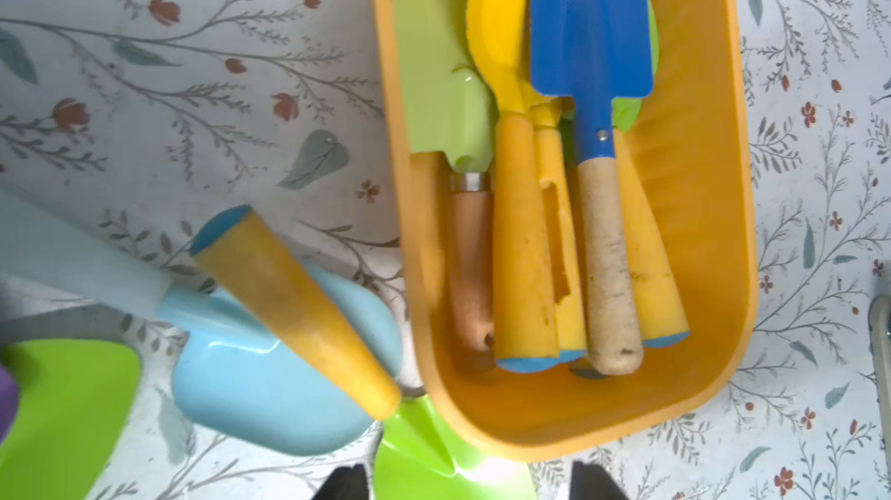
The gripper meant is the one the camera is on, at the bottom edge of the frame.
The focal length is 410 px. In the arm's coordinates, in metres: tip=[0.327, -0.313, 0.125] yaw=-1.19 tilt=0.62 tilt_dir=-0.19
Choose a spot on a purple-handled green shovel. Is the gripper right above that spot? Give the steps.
Purple-handled green shovel: at (22, 459)
Going straight down, the gripper lands at: (388, 384)
Offset right in the image: about -0.131 m
Offset up in the image: about -0.018 m
Image right, in the arm's axes = (cos(yaw), sin(yaw)) = (cos(-1.19), sin(-1.19)) = (0.372, -0.928)
Image up, in the arm's axes = (-sin(yaw), cos(yaw)) = (0.928, 0.372)
Move = offset right * image right + offset up * image up = -0.131 * (0.372, -0.928) + (-0.018) * (0.928, 0.372) = (-0.065, 0.115) m
New position = tip + move = (0.327, -0.313) + (-0.065, 0.115) = (0.262, -0.198) m
Distance to move = sqrt((-0.065)^2 + 0.115^2) = 0.132 m
Lined up (within 0.02 m)? 0.132 >= 0.02, so no
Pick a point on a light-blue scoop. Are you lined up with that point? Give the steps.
Light-blue scoop: at (270, 371)
Going straight down, the gripper lands at: (388, 384)
Offset right in the image: about -0.048 m
Offset up in the image: about 0.006 m
Image right, in the arm's axes = (cos(yaw), sin(yaw)) = (cos(-1.19), sin(-1.19)) = (0.372, -0.928)
Image up, in the arm's axes = (-sin(yaw), cos(yaw)) = (0.928, 0.372)
Move = offset right * image right + offset up * image up = -0.048 * (0.372, -0.928) + 0.006 * (0.928, 0.372) = (-0.012, 0.047) m
New position = tip + move = (0.327, -0.313) + (-0.012, 0.047) = (0.315, -0.266) m
Distance to move = sqrt((-0.012)^2 + 0.047^2) = 0.049 m
Lined up (within 0.02 m)? 0.049 >= 0.02, so no
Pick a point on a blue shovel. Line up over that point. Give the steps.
Blue shovel: at (587, 3)
Going straight down, the gripper lands at: (388, 384)
Offset right in the image: about 0.088 m
Offset up in the image: about 0.163 m
Image right, in the arm's axes = (cos(yaw), sin(yaw)) = (cos(-1.19), sin(-1.19)) = (0.372, -0.928)
Image up, in the arm's axes = (-sin(yaw), cos(yaw)) = (0.928, 0.372)
Move = offset right * image right + offset up * image up = 0.088 * (0.372, -0.928) + 0.163 * (0.928, 0.372) = (0.184, -0.021) m
New position = tip + move = (0.327, -0.313) + (0.184, -0.021) = (0.511, -0.334) m
Distance to move = sqrt(0.184^2 + (-0.021)^2) = 0.185 m
Already lined up (within 0.02 m)? 0.185 >= 0.02, so no
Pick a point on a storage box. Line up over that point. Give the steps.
Storage box: at (696, 174)
Going straight down, the gripper lands at: (388, 384)
Offset right in the image: about 0.149 m
Offset up in the image: about 0.091 m
Image right, in the arm's axes = (cos(yaw), sin(yaw)) = (cos(-1.19), sin(-1.19)) = (0.372, -0.928)
Image up, in the arm's axes = (-sin(yaw), cos(yaw)) = (0.928, 0.372)
Move = offset right * image right + offset up * image up = 0.149 * (0.372, -0.928) + 0.091 * (0.928, 0.372) = (0.140, -0.104) m
New position = tip + move = (0.327, -0.313) + (0.140, -0.104) = (0.467, -0.417) m
Distance to move = sqrt(0.140^2 + (-0.104)^2) = 0.174 m
Already lined up (within 0.02 m)? 0.174 >= 0.02, so no
